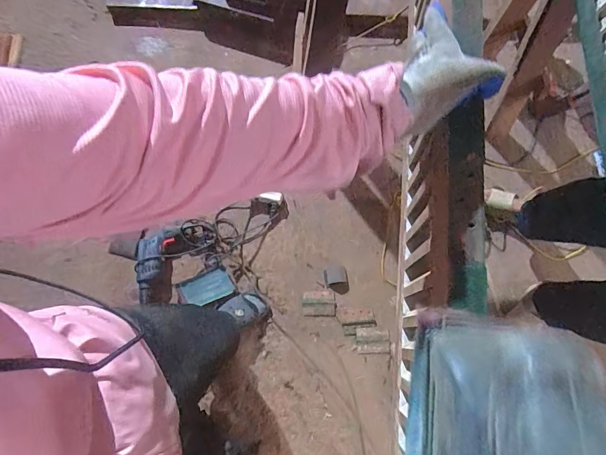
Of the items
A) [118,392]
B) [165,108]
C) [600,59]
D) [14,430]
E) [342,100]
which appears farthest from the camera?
[600,59]

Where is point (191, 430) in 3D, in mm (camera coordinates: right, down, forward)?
(-329, 596, 1169)

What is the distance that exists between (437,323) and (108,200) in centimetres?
26.8

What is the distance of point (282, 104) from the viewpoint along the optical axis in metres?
0.279

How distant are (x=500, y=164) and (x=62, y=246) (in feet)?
4.845

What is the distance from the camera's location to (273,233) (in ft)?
4.306

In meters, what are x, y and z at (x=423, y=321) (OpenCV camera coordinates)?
(0.103, 0.080, 0.338)

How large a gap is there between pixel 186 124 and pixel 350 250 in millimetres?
1093

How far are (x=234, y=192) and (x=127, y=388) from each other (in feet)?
0.770

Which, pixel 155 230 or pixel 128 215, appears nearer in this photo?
pixel 128 215

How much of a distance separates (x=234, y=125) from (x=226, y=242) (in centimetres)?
106.8

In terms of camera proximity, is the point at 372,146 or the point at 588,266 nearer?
the point at 372,146

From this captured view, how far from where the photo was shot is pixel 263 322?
1.216 meters

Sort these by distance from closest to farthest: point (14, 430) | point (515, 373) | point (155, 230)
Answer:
point (14, 430)
point (515, 373)
point (155, 230)

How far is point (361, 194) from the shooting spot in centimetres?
143.9

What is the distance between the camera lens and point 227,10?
1.506 m

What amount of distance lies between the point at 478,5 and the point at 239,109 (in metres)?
0.332

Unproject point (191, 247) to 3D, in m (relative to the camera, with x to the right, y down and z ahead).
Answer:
(-0.363, 0.063, 1.287)

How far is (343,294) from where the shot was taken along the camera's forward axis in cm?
126.4

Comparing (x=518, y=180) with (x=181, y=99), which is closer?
(x=181, y=99)

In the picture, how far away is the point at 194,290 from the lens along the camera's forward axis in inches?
49.25

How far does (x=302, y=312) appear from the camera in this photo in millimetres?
1257

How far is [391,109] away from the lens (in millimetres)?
313
